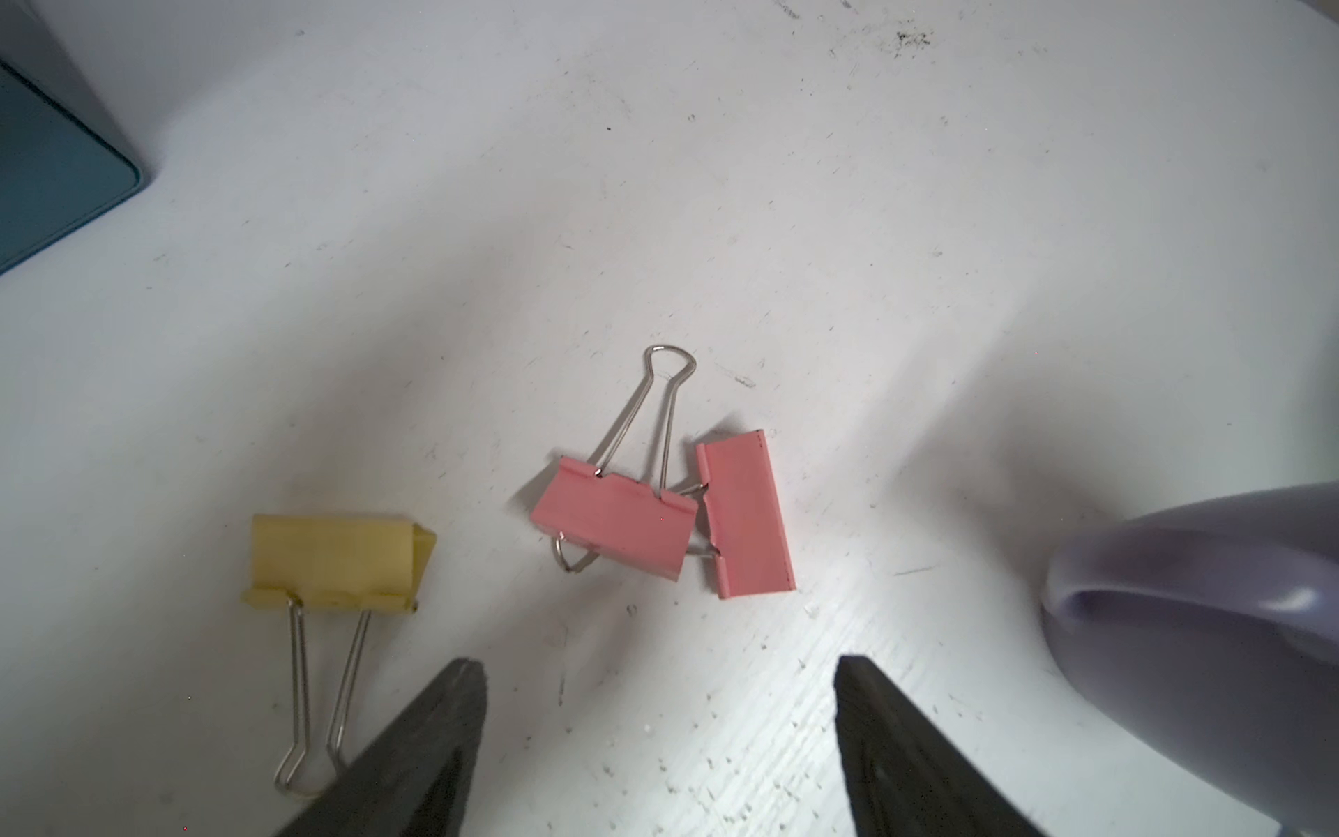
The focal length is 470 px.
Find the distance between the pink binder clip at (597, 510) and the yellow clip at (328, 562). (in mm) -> 85 millimetres
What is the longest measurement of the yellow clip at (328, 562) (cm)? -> 5.2 centimetres
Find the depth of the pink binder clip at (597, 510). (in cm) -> 15.8 centimetres
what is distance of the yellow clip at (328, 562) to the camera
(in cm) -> 14.8 centimetres
